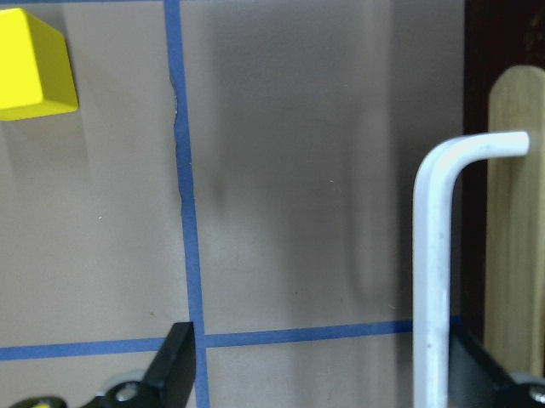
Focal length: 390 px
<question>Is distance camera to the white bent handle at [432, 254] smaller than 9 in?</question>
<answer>yes</answer>
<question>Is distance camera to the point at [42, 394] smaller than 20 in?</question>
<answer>yes</answer>
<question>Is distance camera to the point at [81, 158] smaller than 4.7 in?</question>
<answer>no</answer>
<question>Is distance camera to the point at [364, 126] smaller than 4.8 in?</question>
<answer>no</answer>
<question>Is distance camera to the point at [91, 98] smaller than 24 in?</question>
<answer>yes</answer>
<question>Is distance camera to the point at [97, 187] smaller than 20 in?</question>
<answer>yes</answer>
